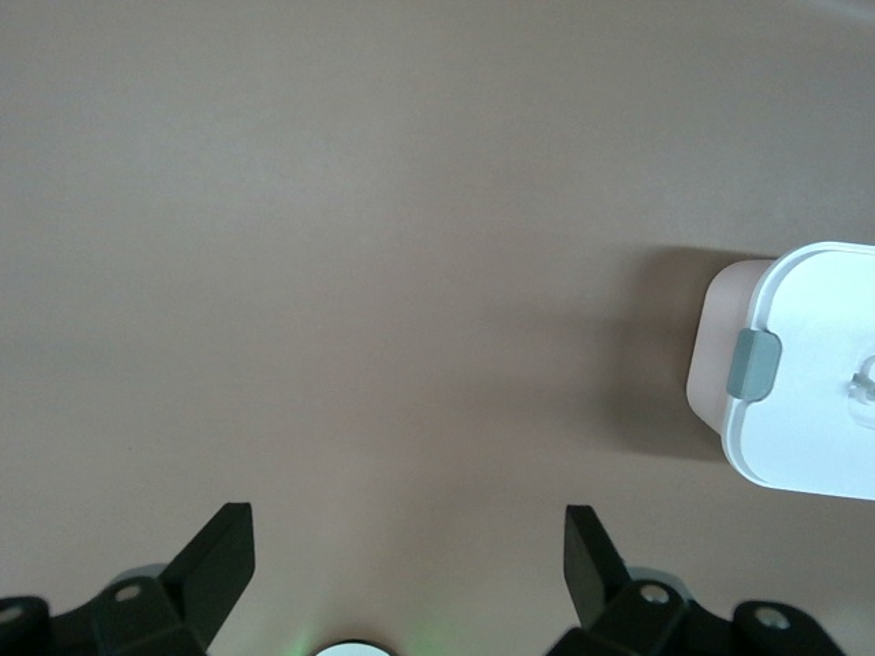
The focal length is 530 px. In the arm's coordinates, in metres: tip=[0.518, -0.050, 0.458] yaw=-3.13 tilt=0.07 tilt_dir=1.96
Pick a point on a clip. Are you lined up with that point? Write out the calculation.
Clip: at (754, 366)
Going straight down, the gripper lands at: (422, 326)
Error right in the picture ≈ 0.302 m
Error up in the picture ≈ -0.020 m
Picture right, in the arm's axes = (cos(yaw), sin(yaw)) = (cos(-3.13), sin(-3.13)) = (-1.000, -0.012)
Picture up, in the arm's axes = (-sin(yaw), cos(yaw)) = (0.012, -1.000)
Move = error right · picture right + error up · picture up = 0.302 · (-1.000, -0.012) + (-0.020) · (0.012, -1.000) = (-0.302, 0.016) m
New position = tip + move = (0.518, -0.050) + (-0.302, 0.016) = (0.216, -0.034) m
Distance to move = √((-0.302)² + 0.016²) = 0.302 m
Lined up (within 0.02 m)? 0.302 ≥ 0.02, so no
